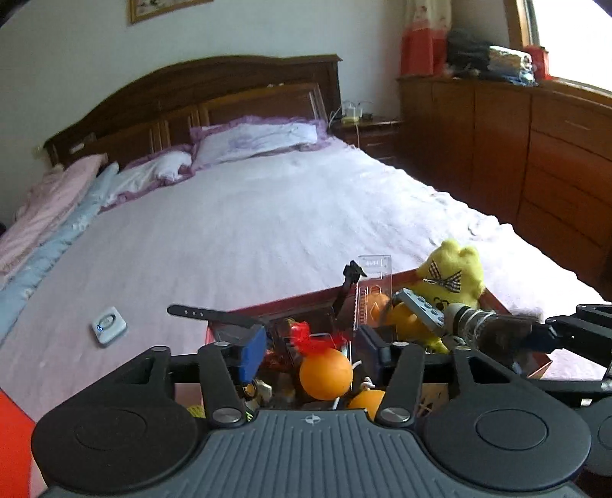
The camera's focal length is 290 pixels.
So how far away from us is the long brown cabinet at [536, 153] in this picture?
90.2 centimetres.
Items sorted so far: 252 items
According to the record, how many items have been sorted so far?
252 items.
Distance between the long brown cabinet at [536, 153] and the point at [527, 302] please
103.0 centimetres.
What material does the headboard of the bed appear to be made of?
The headboard appears to be made of wood.
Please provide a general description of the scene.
The photo shows a bedroom containing a large bed with pale bedding and several pillows, with wooden furniture beside it. A box filled with assorted items, including orange round objects and a yellow plush toy, rests on the bed. Black mechanical gripper parts are visible in the foreground.
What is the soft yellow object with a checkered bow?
A plush toy.
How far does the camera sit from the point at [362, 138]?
152.9 centimetres.
